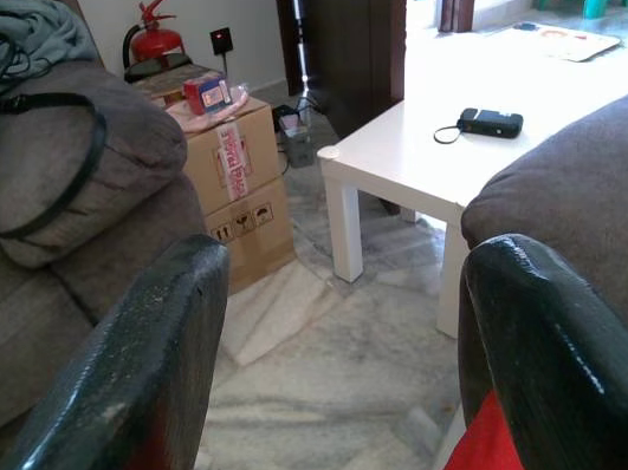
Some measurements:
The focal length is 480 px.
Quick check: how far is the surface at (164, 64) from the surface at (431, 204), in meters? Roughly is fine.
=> Measured point to point, the surface at (164, 64) and the surface at (431, 204) are 0.87 meters apart.
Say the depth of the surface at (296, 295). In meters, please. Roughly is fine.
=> The camera sees the surface at (296, 295) at a depth of 1.13 meters.
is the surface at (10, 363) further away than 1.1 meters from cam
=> no
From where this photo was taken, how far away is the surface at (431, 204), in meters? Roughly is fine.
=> The distance between the lens and the surface at (431, 204) is 0.82 meters.
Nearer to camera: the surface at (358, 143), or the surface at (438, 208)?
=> Looking at the surface at (358, 143) and the surface at (438, 208), what sits nearer the lens is the surface at (438, 208).
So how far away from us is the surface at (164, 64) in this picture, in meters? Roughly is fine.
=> In this image, the depth of the surface at (164, 64) is roughly 1.29 meters.
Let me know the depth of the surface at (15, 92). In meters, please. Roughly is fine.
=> From the viewpoint of this photo, the surface at (15, 92) is 0.79 meters away.
